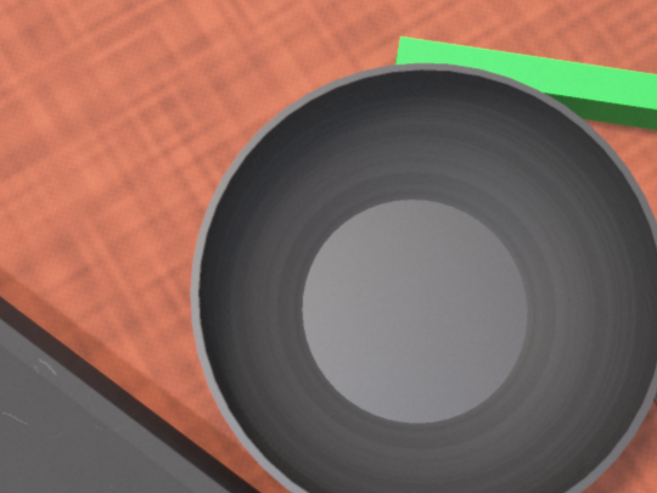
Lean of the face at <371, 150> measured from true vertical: 46°
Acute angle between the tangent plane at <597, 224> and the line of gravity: 30°
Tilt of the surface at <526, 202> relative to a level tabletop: 41°
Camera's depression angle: 79°
